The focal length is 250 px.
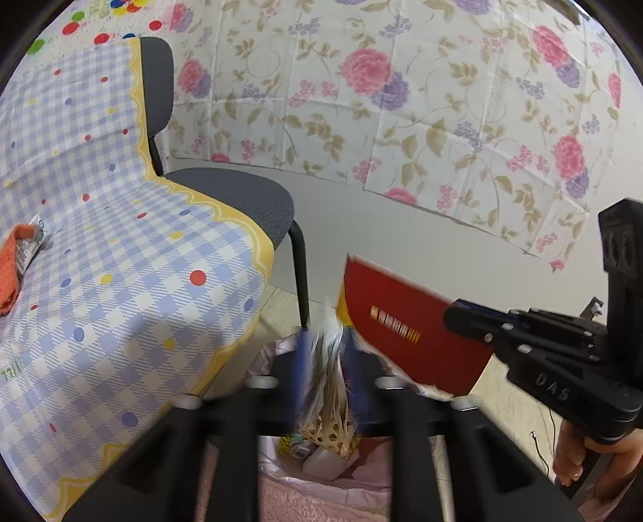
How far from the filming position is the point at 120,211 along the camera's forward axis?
0.893ft

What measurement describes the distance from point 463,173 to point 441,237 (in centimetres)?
16.8

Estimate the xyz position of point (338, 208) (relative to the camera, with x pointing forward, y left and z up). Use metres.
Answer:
(0.592, -0.037, 0.159)

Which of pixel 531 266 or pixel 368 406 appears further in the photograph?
pixel 531 266

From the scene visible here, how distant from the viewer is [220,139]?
56.8cm

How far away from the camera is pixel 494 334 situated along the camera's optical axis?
116 mm

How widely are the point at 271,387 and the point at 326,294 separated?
703 millimetres

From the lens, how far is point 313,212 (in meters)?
0.623

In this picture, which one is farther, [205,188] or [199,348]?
[205,188]

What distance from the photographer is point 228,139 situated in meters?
0.564

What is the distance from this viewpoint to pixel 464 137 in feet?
1.289

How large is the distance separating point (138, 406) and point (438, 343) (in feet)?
0.803

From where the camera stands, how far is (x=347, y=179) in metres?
0.540

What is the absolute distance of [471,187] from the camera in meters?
0.448

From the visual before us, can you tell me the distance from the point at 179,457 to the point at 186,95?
2.681ft

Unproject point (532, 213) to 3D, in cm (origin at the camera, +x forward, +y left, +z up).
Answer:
(41.5, -49.0, 14.0)

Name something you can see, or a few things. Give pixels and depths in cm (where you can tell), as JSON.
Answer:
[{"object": "red card packet", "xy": [402, 325], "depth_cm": 18.4}, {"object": "white wrapper", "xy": [330, 370]}]
